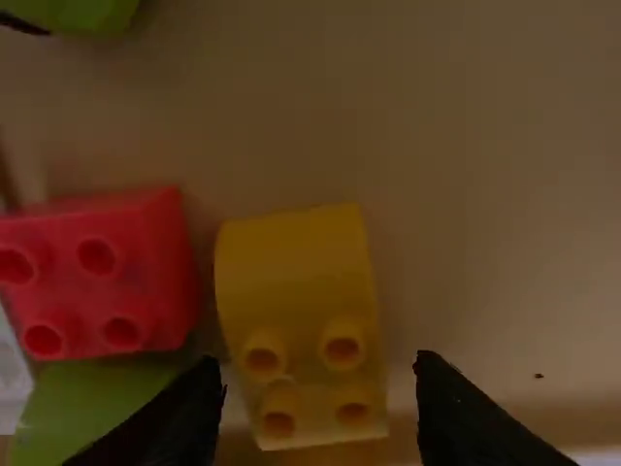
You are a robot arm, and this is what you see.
How far is the spot at (167, 201) from the spot at (102, 107), in cm?
=> Around 2.5 cm.
From the camera, how far is the spot at (548, 228), in cm?
=> Depth: 9.0 cm.
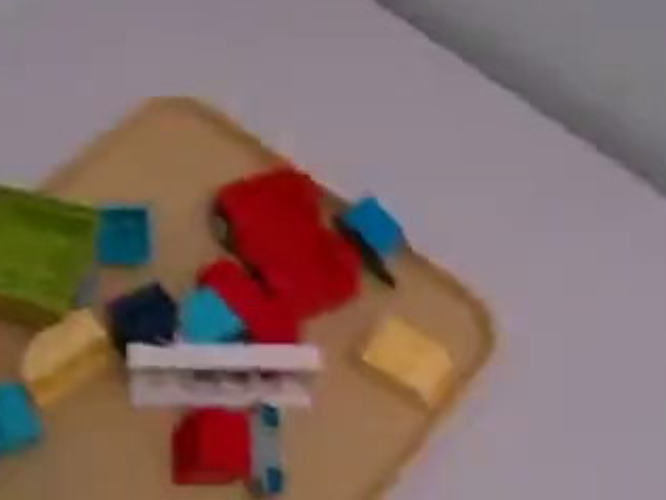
How far is the spot at (110, 57) from the spot at (513, 223), in cm?
=> Around 29.2 cm.
From the camera, how far is the spot at (465, 1), in cm?
=> Depth: 62.1 cm.
